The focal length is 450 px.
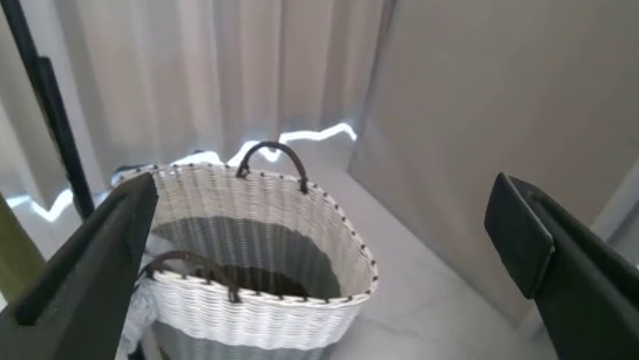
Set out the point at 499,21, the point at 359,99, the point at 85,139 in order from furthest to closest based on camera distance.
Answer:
the point at 359,99
the point at 85,139
the point at 499,21

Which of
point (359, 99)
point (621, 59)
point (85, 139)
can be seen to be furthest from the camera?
point (359, 99)

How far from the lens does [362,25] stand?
5.692 ft

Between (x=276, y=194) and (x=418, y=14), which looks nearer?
(x=276, y=194)

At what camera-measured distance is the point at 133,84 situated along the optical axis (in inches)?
53.66

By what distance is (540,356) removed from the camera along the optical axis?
3.755ft

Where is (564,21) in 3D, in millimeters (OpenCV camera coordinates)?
(511, -332, 975)

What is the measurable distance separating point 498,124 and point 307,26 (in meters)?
0.779

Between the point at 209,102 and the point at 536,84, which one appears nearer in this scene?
the point at 536,84

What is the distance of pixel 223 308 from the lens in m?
0.664

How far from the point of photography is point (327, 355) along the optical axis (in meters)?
0.798

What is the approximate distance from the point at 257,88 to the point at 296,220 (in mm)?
816

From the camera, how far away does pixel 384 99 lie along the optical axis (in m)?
1.480

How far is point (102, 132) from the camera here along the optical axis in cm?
136.7

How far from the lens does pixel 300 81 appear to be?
1.716m

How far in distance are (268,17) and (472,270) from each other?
101.8 cm

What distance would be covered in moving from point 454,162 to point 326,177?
50.6cm

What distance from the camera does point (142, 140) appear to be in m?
1.505

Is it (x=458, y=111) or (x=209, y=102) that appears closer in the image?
(x=458, y=111)

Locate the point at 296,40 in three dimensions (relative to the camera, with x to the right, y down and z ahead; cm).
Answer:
(-8.6, -49.7, 160.4)

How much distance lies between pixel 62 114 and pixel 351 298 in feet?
1.632

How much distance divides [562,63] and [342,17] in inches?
34.55

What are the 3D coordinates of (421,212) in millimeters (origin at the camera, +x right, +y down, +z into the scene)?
(312, 101, 1401)
